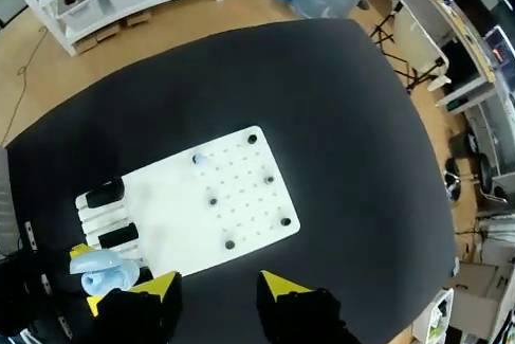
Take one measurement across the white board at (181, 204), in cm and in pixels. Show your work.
Physical size ≈ 15.7 cm
Opposite edges: (165, 159), (206, 268)
Apparent size = √((206 - 165)² + (268 - 159)²) = 116 px
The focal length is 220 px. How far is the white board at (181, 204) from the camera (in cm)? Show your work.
Depth = focal length · physical size / apparent size = 220 · 15.7 / 116 = 29.8 cm
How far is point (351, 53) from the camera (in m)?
0.34
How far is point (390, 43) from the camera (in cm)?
120.6
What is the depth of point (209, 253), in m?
0.29
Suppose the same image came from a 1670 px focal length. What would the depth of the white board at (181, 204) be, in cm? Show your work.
Depth = focal length · physical size / apparent size = 1670 · 15.7 / 116 = 226.0 cm
